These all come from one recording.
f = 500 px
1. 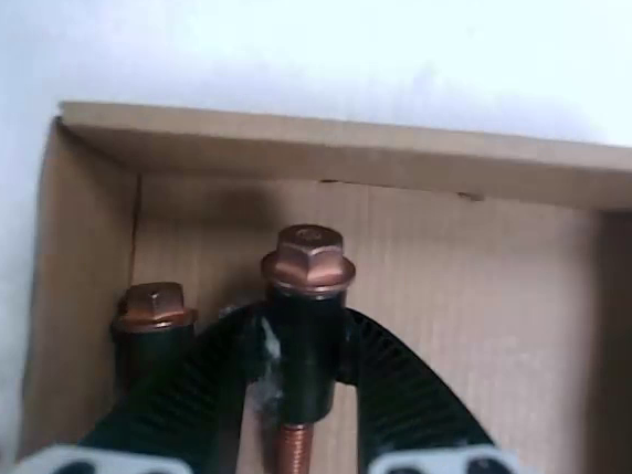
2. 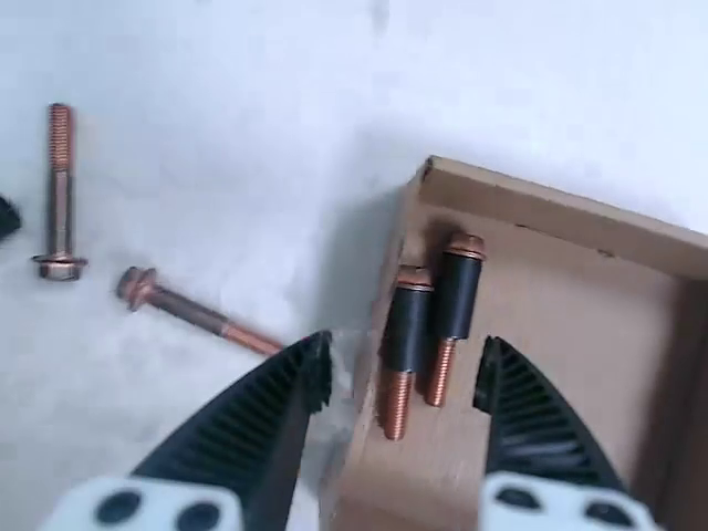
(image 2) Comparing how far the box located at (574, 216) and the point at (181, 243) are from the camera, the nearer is the box located at (574, 216).
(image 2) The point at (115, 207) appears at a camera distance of 20.3 cm.
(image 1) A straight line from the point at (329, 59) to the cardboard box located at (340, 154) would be 5.1 cm long.
